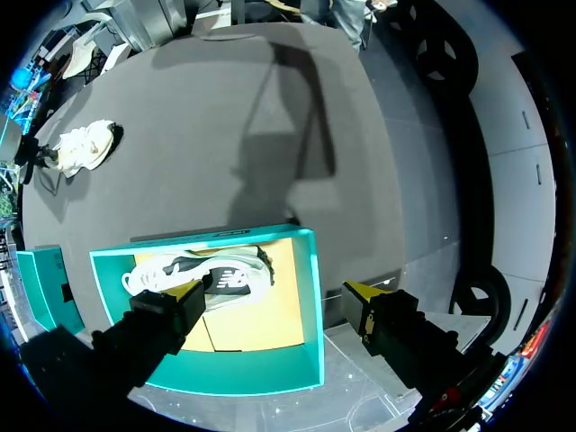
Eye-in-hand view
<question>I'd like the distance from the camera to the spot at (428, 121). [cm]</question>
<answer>129.7</answer>
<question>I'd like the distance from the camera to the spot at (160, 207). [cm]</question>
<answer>34.2</answer>
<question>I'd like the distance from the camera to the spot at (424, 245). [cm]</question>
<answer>130.3</answer>
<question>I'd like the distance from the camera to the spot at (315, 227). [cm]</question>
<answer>37.9</answer>
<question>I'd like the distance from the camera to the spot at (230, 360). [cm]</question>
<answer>32.0</answer>
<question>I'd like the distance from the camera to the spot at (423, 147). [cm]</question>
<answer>128.5</answer>
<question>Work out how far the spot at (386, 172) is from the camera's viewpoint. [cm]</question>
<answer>40.2</answer>
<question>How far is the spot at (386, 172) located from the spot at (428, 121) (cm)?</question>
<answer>172.4</answer>
